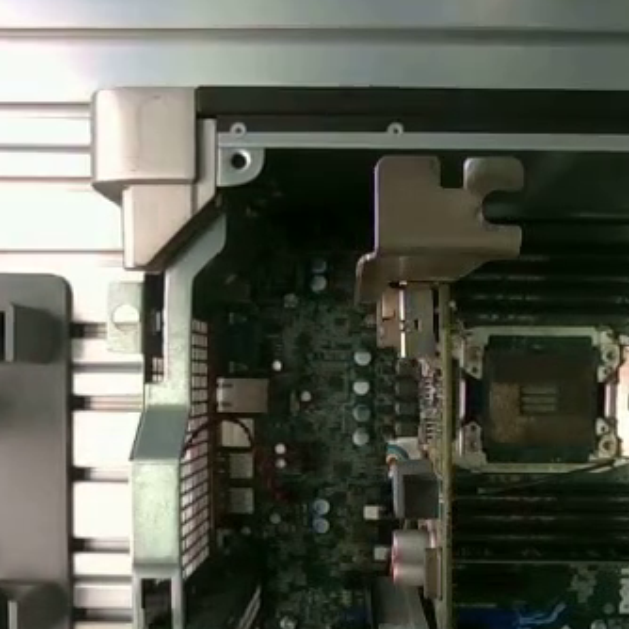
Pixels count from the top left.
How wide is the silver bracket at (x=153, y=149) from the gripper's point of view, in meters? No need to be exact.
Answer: About 0.04 meters, judging by the image.
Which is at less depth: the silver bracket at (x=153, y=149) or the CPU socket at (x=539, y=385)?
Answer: That would be the silver bracket.
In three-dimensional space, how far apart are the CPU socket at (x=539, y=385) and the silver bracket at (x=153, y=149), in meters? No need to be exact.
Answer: Somewhere around 0.23 meters.
